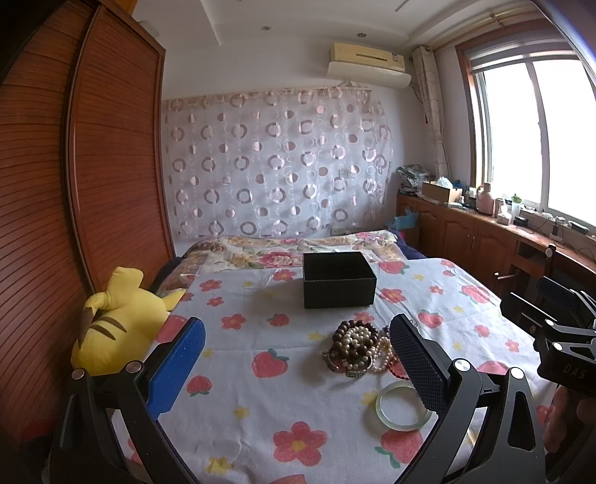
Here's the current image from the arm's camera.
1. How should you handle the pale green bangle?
Grip it gently and avoid dropping it.
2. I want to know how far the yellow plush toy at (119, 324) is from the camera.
Approximately 0.46 m.
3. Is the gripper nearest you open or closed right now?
It's open.
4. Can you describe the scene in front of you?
I'm in a bedroom, facing a bed covered with a white cloth printed with strawberries and flowers. On it are an open black box, a pile of beaded jewelry and a pale green bangle, with a yellow plush toy to the left. A large wooden wardrobe stands on the left, and wooden cabinets run beneath a bright window on the right.
